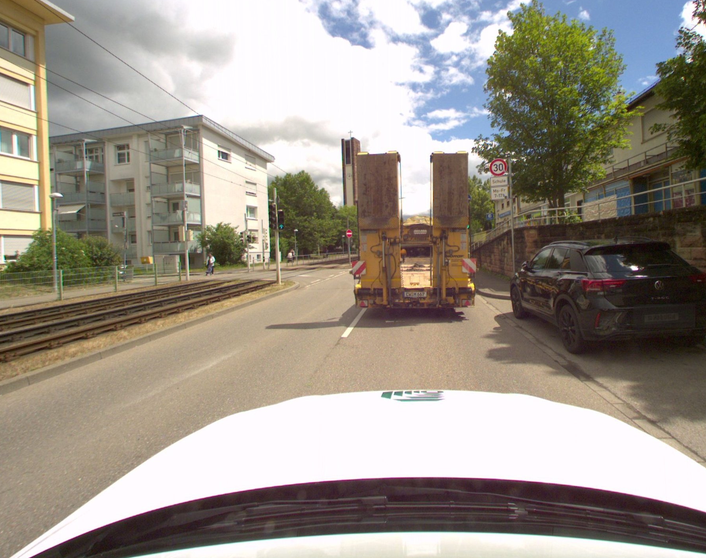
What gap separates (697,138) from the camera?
323 inches

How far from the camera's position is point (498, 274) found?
15.2 m

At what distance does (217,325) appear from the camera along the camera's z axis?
825cm

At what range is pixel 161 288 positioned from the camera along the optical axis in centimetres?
1974

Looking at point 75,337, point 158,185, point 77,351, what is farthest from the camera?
point 158,185

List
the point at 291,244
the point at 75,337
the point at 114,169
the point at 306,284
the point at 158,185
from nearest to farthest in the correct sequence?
the point at 75,337, the point at 306,284, the point at 158,185, the point at 114,169, the point at 291,244

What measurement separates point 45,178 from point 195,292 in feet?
40.5

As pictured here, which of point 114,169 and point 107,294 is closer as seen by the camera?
point 107,294

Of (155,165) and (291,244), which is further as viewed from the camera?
(291,244)

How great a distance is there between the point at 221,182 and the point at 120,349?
36.1 m

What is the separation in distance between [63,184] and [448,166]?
46.5 metres

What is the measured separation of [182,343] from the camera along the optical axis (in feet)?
22.5

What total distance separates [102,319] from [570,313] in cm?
1129

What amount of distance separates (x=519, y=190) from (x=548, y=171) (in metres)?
2.67

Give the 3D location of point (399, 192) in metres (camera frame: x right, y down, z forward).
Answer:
(1.00, -1.77, 7.73)

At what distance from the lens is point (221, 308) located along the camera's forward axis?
35.0ft

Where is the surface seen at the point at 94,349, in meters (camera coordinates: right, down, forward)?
(-4.08, 1.08, 6.99)

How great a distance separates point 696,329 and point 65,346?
32.9ft

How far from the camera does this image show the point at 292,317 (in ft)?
29.2

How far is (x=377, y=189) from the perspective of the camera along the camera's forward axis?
751cm

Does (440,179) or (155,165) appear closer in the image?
(440,179)

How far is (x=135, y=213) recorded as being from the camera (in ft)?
133

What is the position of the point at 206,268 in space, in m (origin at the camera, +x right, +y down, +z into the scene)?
(-12.14, -1.03, 34.85)
